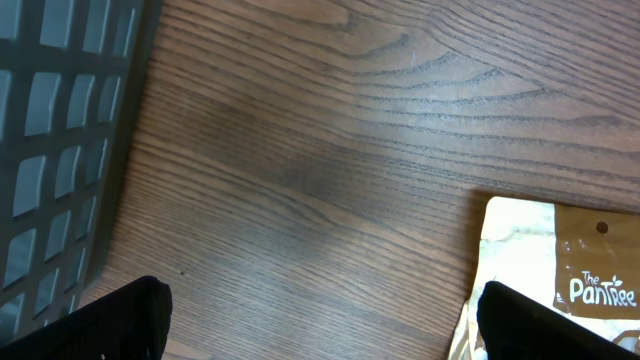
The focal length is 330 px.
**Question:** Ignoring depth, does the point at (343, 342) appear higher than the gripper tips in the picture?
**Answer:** No

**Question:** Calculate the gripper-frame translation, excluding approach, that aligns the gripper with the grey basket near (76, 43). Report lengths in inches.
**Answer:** 4.1 inches to the left, 2.5 inches up

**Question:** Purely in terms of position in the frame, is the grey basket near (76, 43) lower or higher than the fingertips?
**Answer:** Higher

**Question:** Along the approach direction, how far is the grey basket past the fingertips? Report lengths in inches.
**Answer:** 3.1 inches

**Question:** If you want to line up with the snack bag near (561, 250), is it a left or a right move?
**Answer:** Right

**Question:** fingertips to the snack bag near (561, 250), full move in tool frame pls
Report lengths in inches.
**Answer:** 6.4 inches to the right, 2.6 inches down, 4.1 inches forward

